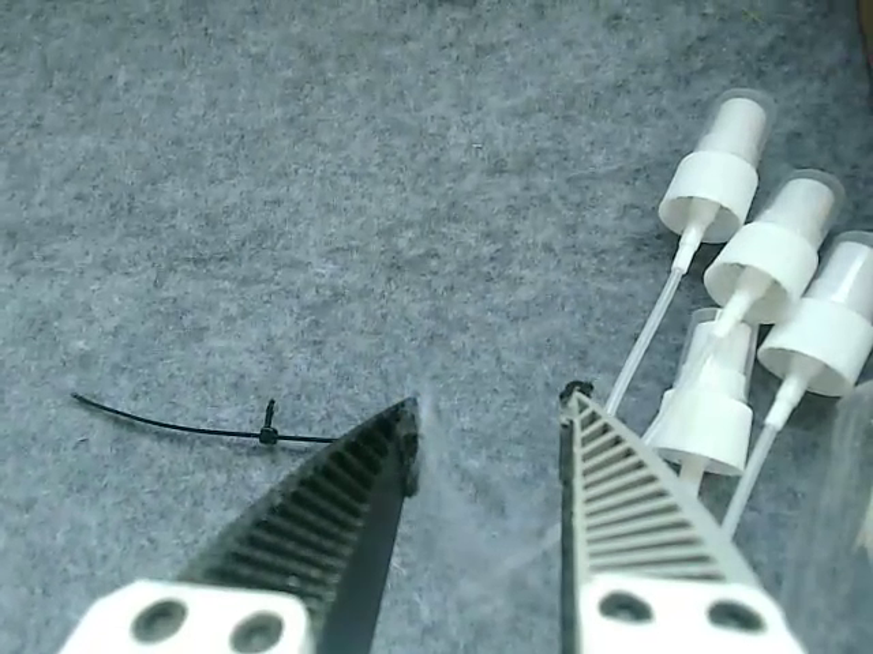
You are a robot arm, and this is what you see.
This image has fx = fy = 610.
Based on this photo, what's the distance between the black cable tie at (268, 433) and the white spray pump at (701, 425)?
12 cm

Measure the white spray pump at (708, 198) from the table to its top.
2 cm

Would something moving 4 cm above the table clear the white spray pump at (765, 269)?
yes

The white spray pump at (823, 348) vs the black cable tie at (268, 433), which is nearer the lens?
the white spray pump

